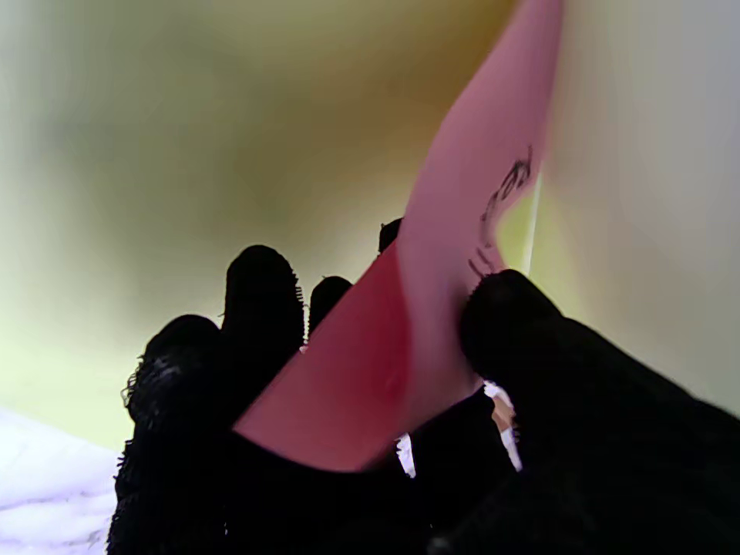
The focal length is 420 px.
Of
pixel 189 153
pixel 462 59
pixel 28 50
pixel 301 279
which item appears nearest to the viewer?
pixel 28 50

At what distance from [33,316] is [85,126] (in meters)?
0.055

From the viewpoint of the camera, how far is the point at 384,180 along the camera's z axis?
0.152 m

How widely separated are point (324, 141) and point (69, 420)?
12.5cm

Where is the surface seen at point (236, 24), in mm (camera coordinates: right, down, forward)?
(-30, -57, 96)

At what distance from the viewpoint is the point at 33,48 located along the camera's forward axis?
3.13 inches

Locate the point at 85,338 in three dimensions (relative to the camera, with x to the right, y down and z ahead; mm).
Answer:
(-84, 18, 125)

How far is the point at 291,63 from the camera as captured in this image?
10.8 centimetres

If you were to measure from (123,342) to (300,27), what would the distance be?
0.106 m

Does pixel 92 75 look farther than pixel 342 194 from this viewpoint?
No

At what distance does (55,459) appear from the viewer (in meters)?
0.148

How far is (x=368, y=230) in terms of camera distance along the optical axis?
16.3 cm

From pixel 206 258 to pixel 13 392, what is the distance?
0.067 metres

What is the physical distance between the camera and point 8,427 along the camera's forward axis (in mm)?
128

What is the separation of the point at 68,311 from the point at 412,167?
11.7cm

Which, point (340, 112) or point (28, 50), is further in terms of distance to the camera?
point (340, 112)

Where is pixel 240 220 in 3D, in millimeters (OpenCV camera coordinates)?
(-39, -17, 129)

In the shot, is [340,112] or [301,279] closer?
[340,112]

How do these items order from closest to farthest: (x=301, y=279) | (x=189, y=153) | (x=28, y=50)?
(x=28, y=50)
(x=189, y=153)
(x=301, y=279)

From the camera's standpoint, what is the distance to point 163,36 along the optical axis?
9.0 cm

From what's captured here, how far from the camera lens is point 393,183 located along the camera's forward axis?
0.155m

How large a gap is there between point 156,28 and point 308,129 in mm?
44

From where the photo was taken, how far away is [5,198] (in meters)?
0.092
